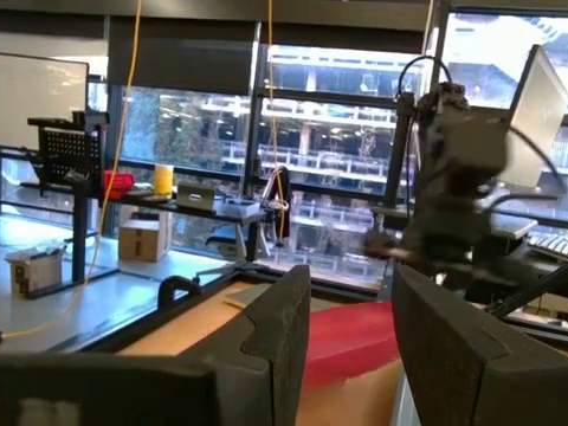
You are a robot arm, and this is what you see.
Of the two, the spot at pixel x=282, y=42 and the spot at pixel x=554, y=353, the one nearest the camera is the spot at pixel x=554, y=353.
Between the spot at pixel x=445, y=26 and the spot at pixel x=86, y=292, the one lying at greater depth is the spot at pixel x=86, y=292.
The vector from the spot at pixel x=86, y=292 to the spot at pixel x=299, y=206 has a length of 5.7 ft.
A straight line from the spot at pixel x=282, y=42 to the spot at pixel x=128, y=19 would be 4.4 ft long.
